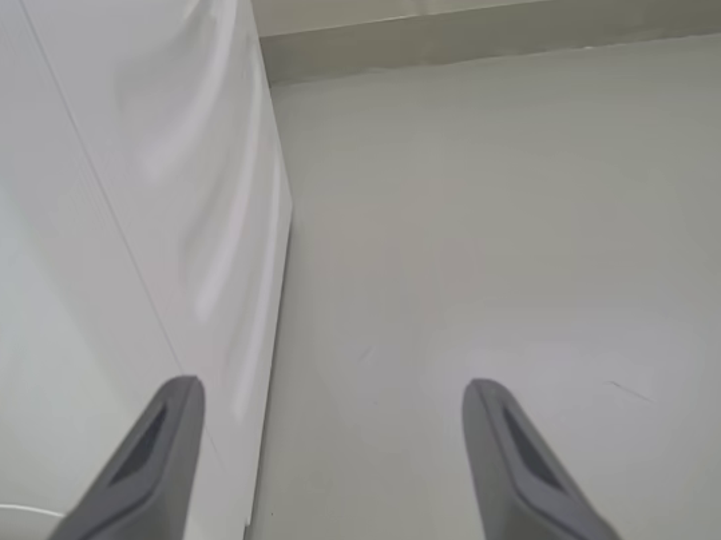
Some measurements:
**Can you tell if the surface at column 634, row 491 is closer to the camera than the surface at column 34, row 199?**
no

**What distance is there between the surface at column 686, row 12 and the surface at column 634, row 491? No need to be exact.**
752 millimetres

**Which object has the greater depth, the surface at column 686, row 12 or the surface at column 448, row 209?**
the surface at column 686, row 12

